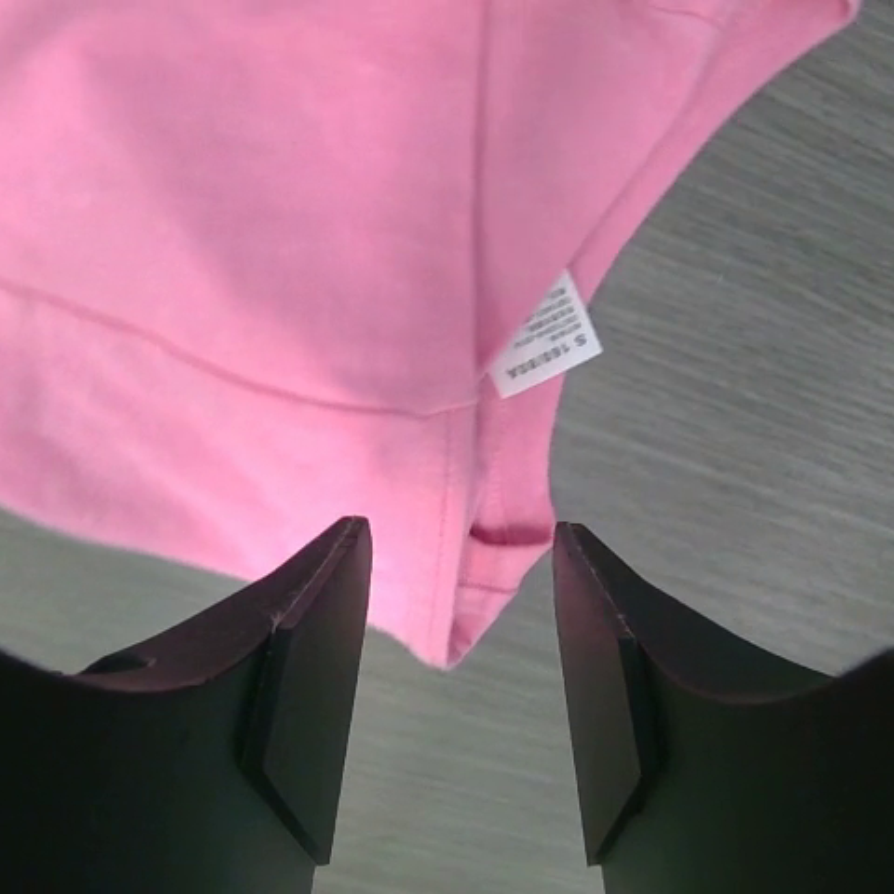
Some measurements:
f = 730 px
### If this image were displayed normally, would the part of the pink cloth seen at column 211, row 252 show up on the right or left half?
Left.

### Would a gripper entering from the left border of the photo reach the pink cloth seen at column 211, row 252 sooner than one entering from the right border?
Yes.

